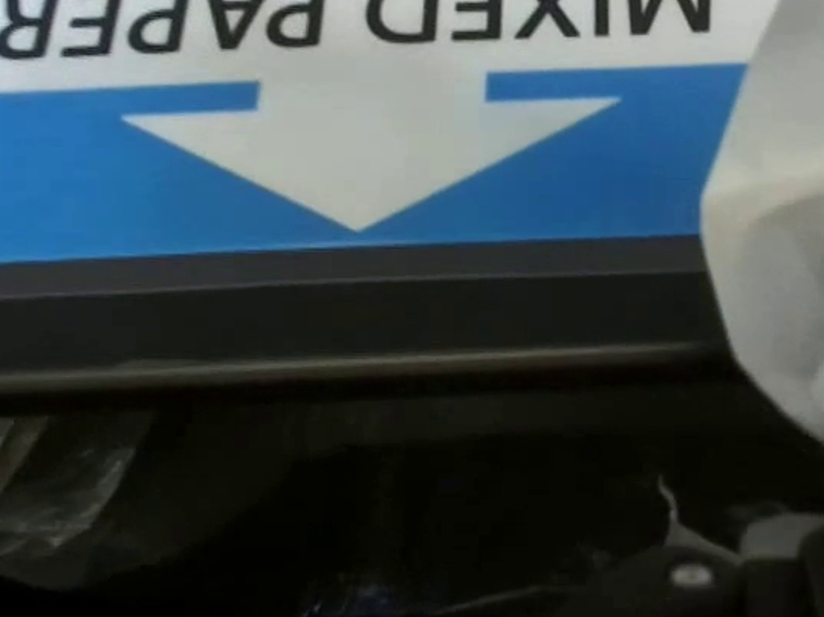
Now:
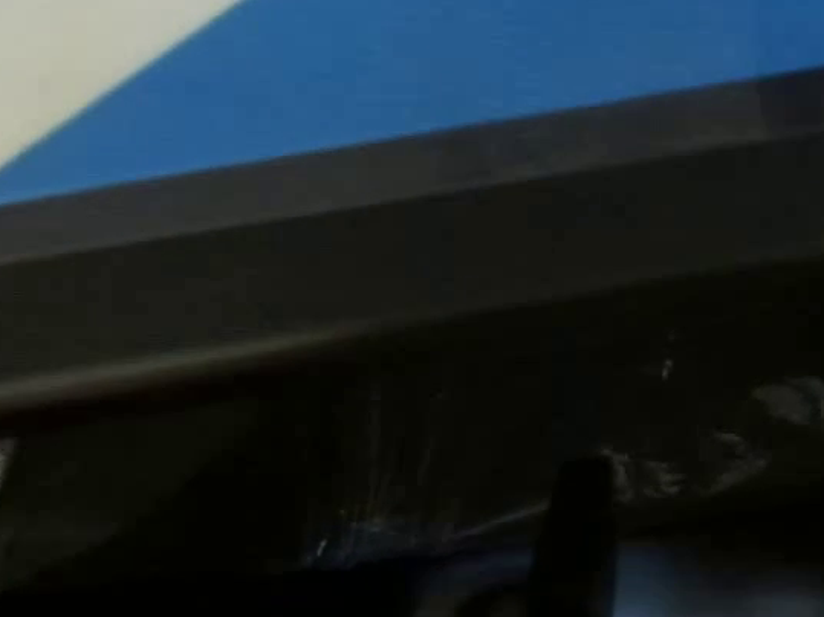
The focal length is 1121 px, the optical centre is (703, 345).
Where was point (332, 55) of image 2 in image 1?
[597, 181]
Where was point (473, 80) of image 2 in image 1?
[685, 207]
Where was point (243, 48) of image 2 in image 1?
[540, 169]
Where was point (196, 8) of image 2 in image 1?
[510, 141]
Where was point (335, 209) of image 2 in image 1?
[593, 274]
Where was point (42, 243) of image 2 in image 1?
[400, 272]
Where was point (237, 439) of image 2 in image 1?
[273, 491]
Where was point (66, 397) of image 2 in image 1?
[400, 371]
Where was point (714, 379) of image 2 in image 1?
[688, 492]
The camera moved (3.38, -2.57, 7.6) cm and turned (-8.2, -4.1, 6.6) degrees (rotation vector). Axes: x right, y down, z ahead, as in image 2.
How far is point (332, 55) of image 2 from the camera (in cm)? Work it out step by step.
Same point in image 1: (597, 181)
Lens distortion: small
Without the rotation = (597, 181) rotated by (8.2, 4.1, -6.6) degrees = (647, 23)
Shift in x = 647 - 332 = 315 px
Pixels from centre = 647 - 703 = -56 px
Depth = (focal length * move right - pixels from centre * move ahead) / shift = (1121 * 3.38 - (-56) * 7.6) / 315 = (3788.98 - (-425.6)) / 315 = 4214.58 / 315 = 13.4 cm
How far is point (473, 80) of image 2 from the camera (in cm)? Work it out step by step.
Same point in image 1: (685, 207)
Lens distortion: small
Without the rotation = (685, 207) rotated by (8.2, 4.1, -6.6) degrees = (740, 39)
Shift in x = 740 - 473 = 267 px
Pixels from centre = 740 - 703 = 37 px
Depth = (focal length * move right - pixels from centre * move ahead) / shift = (1121 * 3.38 - 37 * 7.6) / 267 = (3788.98 - 281.2) / 267 = 3507.78 / 267 = 13.1 cm
